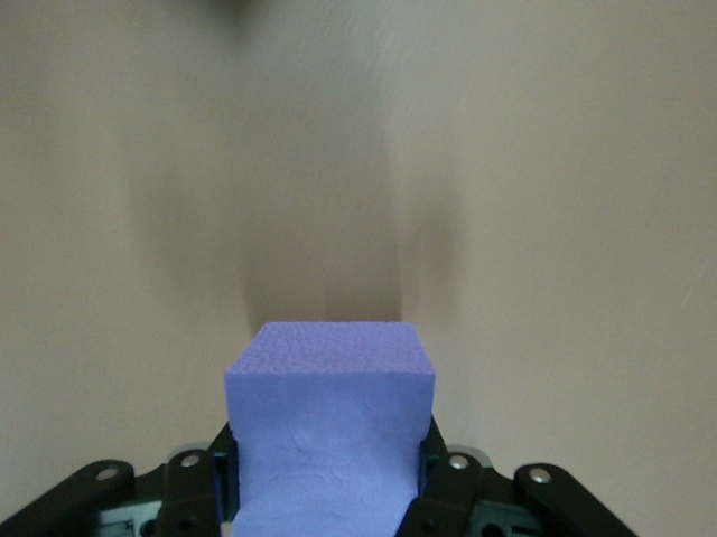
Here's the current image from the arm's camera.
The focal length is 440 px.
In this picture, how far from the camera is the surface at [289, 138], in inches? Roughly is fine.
The depth is 7 inches.

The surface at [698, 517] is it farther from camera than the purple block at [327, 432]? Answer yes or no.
yes

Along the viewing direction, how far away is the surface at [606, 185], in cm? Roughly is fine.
Close to 19 centimeters.

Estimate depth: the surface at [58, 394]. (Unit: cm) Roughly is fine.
I'd estimate 20 centimeters.

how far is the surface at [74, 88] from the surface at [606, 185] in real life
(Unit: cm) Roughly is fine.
Somewhere around 24 centimeters.

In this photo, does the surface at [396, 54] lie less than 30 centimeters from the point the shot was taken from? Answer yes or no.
yes

